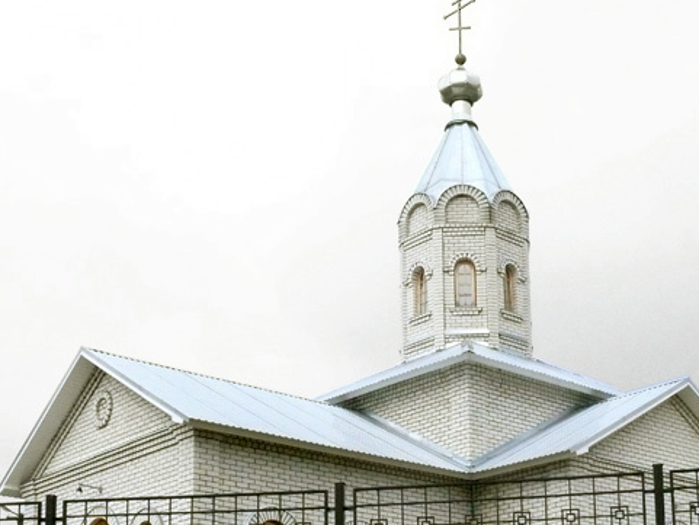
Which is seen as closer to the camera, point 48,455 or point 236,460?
point 236,460

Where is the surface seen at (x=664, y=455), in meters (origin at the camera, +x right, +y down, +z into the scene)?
(4.67, 2.86, 18.40)

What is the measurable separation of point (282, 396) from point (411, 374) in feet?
6.50

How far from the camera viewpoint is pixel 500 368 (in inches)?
727

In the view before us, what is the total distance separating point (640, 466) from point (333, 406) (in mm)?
4739

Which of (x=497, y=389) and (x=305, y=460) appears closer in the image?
(x=305, y=460)

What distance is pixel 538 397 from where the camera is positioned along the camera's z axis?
1924 centimetres

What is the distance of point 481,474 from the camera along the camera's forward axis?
16894mm

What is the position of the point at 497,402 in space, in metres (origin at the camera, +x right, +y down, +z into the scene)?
(2.21, 2.08, 18.65)

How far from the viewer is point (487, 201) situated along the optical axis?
20.7 meters

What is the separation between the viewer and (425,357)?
19.7 m

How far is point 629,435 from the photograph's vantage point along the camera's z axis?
58.3 ft

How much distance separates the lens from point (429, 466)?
647 inches

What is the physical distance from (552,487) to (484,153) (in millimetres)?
6974

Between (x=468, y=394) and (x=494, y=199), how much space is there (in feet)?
12.9

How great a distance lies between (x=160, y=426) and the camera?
51.0ft

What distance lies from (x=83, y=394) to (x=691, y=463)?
911cm

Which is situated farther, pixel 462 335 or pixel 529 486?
pixel 462 335

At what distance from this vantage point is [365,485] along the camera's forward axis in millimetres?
16224

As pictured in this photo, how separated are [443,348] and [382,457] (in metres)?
4.13

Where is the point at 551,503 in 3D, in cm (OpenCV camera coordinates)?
(264, 315, 1629)
